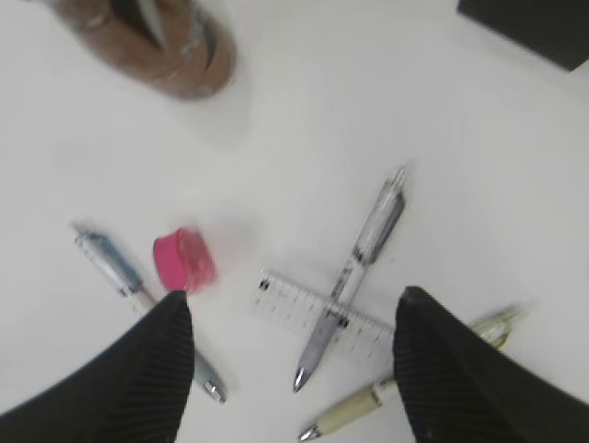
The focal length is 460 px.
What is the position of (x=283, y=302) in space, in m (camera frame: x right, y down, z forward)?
(-0.006, 0.049, 0.278)

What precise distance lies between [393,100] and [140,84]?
158mm

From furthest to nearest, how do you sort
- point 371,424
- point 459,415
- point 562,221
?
point 371,424, point 562,221, point 459,415

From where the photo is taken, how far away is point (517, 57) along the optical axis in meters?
0.250

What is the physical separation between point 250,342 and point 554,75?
229mm

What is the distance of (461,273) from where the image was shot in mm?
258

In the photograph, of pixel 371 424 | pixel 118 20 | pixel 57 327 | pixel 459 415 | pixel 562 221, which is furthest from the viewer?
pixel 57 327

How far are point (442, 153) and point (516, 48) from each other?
0.068m

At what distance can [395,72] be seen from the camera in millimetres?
262

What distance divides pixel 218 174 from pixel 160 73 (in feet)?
0.251

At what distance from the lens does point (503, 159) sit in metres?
0.252

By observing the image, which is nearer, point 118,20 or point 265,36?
point 118,20

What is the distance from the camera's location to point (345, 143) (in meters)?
0.267

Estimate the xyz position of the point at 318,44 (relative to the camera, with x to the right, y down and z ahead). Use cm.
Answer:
(1.4, -10.5, 26.9)

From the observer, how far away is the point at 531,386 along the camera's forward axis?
0.248 feet

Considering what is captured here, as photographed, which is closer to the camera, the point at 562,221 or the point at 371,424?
the point at 562,221

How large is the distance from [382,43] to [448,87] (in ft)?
0.148

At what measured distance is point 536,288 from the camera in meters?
0.251

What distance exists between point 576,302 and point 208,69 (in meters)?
0.233

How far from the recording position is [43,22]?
0.992ft

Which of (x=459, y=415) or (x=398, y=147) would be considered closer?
(x=459, y=415)

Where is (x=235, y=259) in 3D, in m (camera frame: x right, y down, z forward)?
(-0.036, 0.024, 0.283)

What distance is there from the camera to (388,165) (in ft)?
0.862
